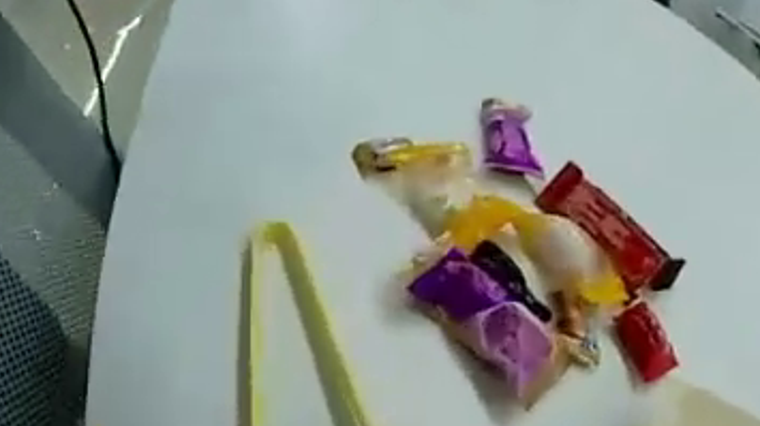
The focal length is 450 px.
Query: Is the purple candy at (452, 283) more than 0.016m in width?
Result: yes
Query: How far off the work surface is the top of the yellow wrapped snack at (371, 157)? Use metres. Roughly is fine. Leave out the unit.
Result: 0.02
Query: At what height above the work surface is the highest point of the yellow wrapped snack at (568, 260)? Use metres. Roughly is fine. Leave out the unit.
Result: 0.02
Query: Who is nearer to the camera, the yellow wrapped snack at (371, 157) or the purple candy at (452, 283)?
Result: purple candy
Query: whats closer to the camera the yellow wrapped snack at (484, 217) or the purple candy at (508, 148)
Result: yellow wrapped snack
